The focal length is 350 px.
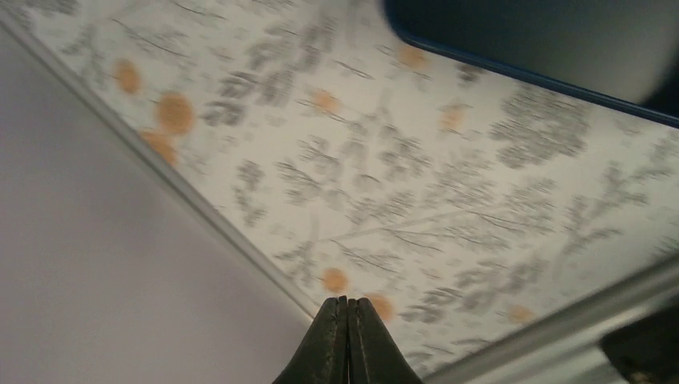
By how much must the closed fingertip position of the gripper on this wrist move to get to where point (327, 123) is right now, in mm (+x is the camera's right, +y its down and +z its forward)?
(-11, -77, 125)

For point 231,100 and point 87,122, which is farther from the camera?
point 87,122

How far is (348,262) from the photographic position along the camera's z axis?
0.842ft

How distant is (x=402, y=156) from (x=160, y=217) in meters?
0.184

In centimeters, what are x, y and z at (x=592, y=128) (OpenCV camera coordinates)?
(14.2, -3.5, 19.4)

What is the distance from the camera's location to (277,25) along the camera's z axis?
0.666ft

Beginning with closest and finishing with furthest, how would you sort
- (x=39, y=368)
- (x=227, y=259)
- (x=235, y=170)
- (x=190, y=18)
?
(x=39, y=368), (x=190, y=18), (x=235, y=170), (x=227, y=259)

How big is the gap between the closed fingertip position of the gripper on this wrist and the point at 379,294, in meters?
0.175

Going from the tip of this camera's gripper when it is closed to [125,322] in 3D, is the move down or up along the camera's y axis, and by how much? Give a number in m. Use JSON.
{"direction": "down", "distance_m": 0.046}

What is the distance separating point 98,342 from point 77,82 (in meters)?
0.175

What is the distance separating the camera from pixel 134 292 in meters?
0.226

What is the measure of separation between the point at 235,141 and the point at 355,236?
0.106m

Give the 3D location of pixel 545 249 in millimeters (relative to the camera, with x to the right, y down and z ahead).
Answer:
(134, 38, 226)

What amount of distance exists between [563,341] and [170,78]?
326 millimetres

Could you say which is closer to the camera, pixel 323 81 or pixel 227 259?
pixel 323 81

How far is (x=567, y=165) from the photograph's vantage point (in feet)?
0.669

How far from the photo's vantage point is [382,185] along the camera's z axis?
22.9 centimetres

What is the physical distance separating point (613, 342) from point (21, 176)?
0.404 meters

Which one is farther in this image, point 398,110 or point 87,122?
point 87,122

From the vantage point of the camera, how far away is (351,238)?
24.9 centimetres

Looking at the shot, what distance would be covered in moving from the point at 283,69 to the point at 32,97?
185 mm

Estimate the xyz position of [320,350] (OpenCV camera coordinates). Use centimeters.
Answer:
(-0.4, 2.9, 6.3)

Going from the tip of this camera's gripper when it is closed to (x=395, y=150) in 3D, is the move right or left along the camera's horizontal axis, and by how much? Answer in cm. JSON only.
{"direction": "right", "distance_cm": 3.2}

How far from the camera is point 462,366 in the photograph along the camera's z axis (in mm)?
274

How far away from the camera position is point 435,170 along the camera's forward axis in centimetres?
21.9

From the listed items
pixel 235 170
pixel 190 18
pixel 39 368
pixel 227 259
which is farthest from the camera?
pixel 227 259

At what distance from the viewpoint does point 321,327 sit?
7.3 centimetres
